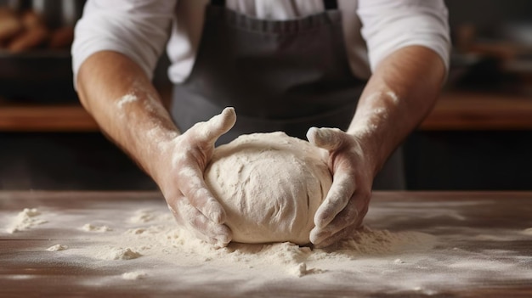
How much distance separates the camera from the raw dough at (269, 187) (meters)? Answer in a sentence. Measured from the camera, the raw dough at (269, 187) is 1.59 meters away.
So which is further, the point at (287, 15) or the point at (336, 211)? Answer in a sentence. Measured from the camera, the farther of the point at (287, 15) and the point at (336, 211) is the point at (287, 15).
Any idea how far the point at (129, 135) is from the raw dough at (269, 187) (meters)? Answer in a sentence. The distance separating the point at (129, 135) and the raw dough at (269, 187) is roughly 0.34 meters.
